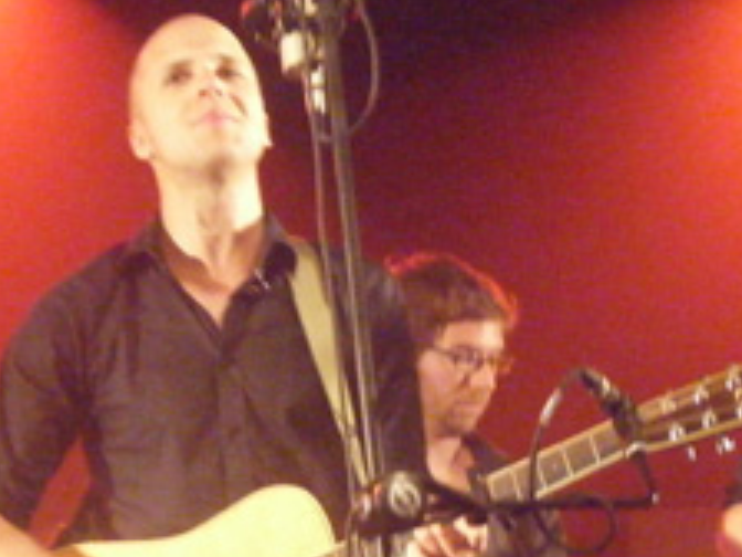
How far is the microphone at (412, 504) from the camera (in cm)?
201.4
